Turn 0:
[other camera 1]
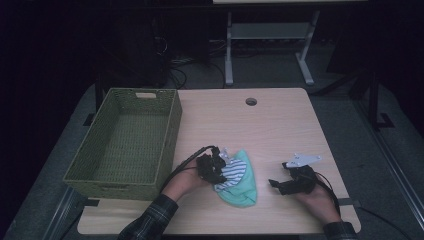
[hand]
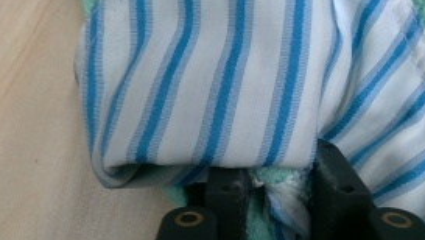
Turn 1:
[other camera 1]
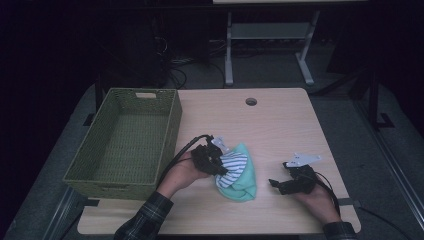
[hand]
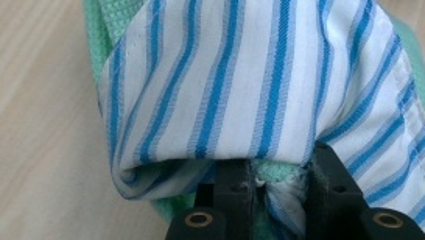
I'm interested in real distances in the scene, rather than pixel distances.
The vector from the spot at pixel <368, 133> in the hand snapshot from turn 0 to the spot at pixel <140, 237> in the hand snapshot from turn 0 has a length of eight centimetres.
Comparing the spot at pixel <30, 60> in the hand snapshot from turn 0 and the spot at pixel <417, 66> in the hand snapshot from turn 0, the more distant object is the spot at pixel <30, 60> in the hand snapshot from turn 0.
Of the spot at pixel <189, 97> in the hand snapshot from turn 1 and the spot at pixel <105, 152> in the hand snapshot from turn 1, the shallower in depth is the spot at pixel <189, 97> in the hand snapshot from turn 1.
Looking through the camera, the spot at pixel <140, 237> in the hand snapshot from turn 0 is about eleven centimetres away.
